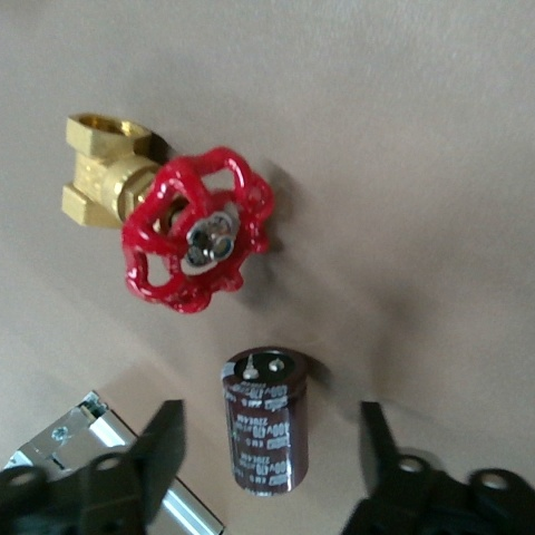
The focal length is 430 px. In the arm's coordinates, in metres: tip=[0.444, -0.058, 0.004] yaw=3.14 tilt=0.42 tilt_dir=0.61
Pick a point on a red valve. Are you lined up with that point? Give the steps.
Red valve: pixel (219, 229)
Spot straight below the gripper: (270, 435)
Gap right in the image ≈ -0.003 m
Gap up in the image ≈ 0.085 m
Image right, in the arm's axes = (cos(yaw), sin(yaw)) = (cos(3.14), sin(3.14)) = (-1.000, 0.002)
Image up, in the arm's axes = (-sin(yaw), cos(yaw)) = (-0.002, -1.000)
Move = gap right × image right + gap up × image up = -0.003 × (-1.000, 0.002) + 0.085 × (-0.002, -1.000) = (0.003, -0.085) m
Target = tip + move = (0.444, -0.058) + (0.003, -0.085) = (0.447, -0.143) m
Distance to move = √(0.003² + (-0.085)²) = 0.085 m
Lined up (within 0.02 m)? 0.085 ≥ 0.02, so no
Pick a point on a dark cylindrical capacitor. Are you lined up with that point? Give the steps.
Dark cylindrical capacitor: pixel (263, 378)
Spot straight below the gripper: (270, 435)
Gap right in the image ≈ 0.003 m
Gap up in the image ≈ 0.031 m
Image right, in the arm's axes = (cos(yaw), sin(yaw)) = (cos(3.14), sin(3.14)) = (-1.000, 0.002)
Image up, in the arm's axes = (-sin(yaw), cos(yaw)) = (-0.002, -1.000)
Move = gap right × image right + gap up × image up = 0.003 × (-1.000, 0.002) + 0.031 × (-0.002, -1.000) = (-0.003, -0.031) m
Target = tip + move = (0.444, -0.058) + (-0.003, -0.031) = (0.441, -0.089) m
Distance to move = √((-0.003)² + (-0.031)²) = 0.031 m
Lined up (within 0.02 m)? 0.031 ≥ 0.02, so no
